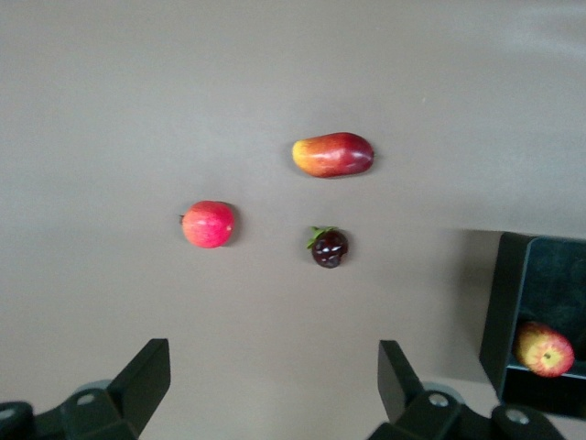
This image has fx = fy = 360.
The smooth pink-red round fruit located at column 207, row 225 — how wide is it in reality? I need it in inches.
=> 3.2in.
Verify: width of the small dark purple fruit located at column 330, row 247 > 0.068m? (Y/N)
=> N.
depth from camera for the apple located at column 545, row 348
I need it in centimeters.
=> 49.7cm.
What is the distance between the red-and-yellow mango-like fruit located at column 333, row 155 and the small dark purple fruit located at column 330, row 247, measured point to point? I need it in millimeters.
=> 136mm.
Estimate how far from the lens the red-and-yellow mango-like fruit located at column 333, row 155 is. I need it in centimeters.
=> 51.3cm.
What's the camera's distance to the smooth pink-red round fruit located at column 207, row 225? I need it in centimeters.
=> 54.4cm.
